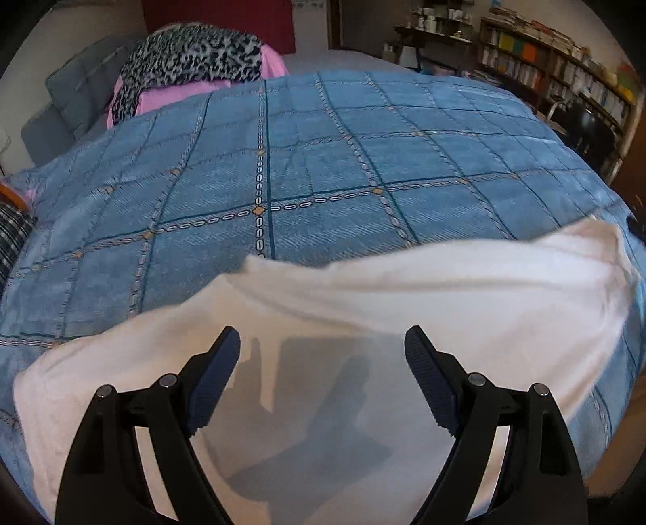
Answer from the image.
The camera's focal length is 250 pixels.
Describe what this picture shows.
Two black gripper fingers reach toward a white cloth lying on a bed with a blue denim-patterned cover, with a bookcase in the background.

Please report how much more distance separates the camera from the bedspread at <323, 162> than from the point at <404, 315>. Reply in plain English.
15 cm.

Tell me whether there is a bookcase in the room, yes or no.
Yes, there is a bookcase in the background.

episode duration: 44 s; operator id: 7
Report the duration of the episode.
The episode duration is 44 s.

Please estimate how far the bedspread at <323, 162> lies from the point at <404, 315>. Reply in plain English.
The distance is about 23 cm.

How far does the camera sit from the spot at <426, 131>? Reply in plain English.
That's 36 cm.

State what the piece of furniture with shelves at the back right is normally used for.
It is normally used for storing books.

